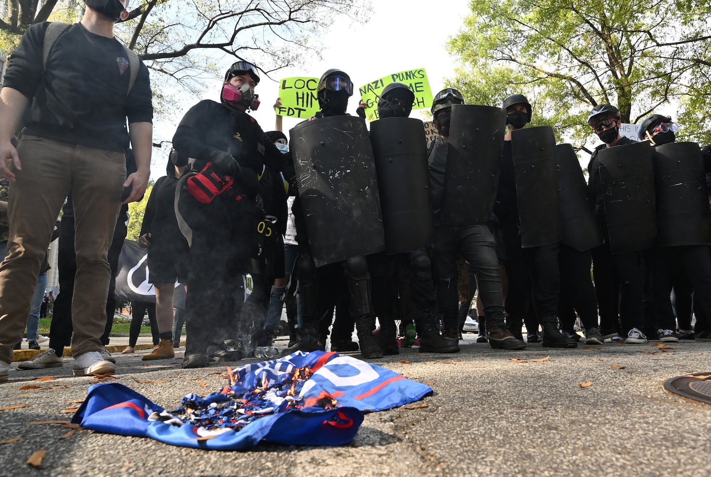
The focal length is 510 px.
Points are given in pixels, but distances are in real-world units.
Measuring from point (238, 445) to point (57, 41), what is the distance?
2.73 m

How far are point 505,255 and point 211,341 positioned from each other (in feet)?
9.01

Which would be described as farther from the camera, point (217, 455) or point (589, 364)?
point (589, 364)

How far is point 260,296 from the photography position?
161 inches

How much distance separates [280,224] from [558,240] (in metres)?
2.33

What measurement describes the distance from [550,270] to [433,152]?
1.39 m

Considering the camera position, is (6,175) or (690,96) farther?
(690,96)

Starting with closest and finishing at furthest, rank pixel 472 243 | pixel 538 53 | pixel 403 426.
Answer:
pixel 403 426 < pixel 472 243 < pixel 538 53

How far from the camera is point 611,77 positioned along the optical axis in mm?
13828

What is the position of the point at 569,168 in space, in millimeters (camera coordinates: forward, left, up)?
(4512, -1901, 619)

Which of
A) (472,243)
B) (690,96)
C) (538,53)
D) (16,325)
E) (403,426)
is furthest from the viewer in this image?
(538,53)

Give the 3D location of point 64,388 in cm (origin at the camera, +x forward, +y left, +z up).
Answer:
(233, 133, -69)

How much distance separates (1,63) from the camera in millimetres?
26531

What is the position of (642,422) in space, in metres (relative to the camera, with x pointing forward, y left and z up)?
(1.53, -0.86, -0.55)

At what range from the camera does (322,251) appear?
3615 mm

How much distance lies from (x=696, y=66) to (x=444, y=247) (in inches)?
470

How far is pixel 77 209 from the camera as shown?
2.96 meters

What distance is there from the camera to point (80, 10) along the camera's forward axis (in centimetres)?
1220

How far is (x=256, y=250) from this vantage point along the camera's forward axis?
384cm

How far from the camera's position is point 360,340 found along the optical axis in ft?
11.9

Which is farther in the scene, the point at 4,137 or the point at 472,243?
the point at 472,243

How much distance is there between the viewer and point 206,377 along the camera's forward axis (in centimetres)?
261

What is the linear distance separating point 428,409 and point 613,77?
1483 cm
